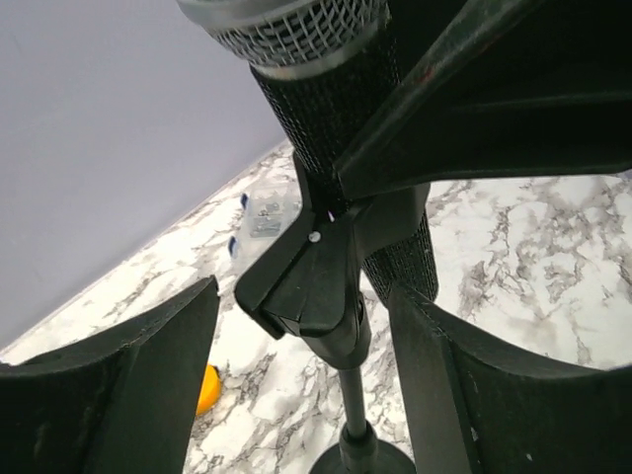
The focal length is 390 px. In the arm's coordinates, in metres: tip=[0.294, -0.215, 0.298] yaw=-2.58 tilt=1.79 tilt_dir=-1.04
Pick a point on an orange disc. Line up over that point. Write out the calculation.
Orange disc: pixel (211, 385)
Going straight down, the gripper lands at: (302, 290)
Error right in the image ≈ -0.145 m
Error up in the image ≈ 0.129 m (measured parallel to the ground, though from here the point appears below the landing spot)
Image right, in the arm's axes = (cos(yaw), sin(yaw)) = (cos(-2.58), sin(-2.58)) = (-0.846, -0.533)
Image up, in the arm's axes = (-sin(yaw), cos(yaw)) = (0.533, -0.846)
Move = error right × image right + error up × image up = -0.145 × (-0.846, -0.533) + 0.129 × (0.533, -0.846) = (0.191, -0.032) m
New position = tip + move = (0.294, -0.215) + (0.191, -0.032) = (0.485, -0.247) m
Length of the move = √(0.191² + (-0.032)²) = 0.194 m
Already lined up (within 0.02 m)? 0.194 ≥ 0.02, so no
